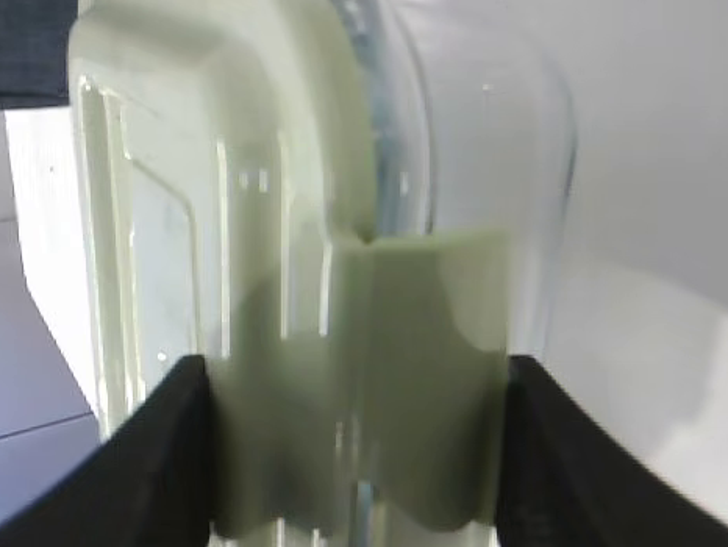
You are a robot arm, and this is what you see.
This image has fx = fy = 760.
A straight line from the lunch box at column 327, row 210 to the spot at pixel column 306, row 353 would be 1.8 cm long.
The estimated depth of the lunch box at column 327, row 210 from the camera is 8.3 cm.
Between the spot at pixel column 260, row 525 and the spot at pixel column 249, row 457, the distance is 1.0 cm.
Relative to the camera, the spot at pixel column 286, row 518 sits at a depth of 10.0 cm.
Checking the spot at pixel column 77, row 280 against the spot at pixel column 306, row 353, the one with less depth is the spot at pixel column 306, row 353.
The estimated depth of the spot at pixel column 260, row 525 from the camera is 10.4 cm.
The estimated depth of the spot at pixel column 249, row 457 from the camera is 10.2 cm.
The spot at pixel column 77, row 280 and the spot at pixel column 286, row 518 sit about 51.8 cm from each other.
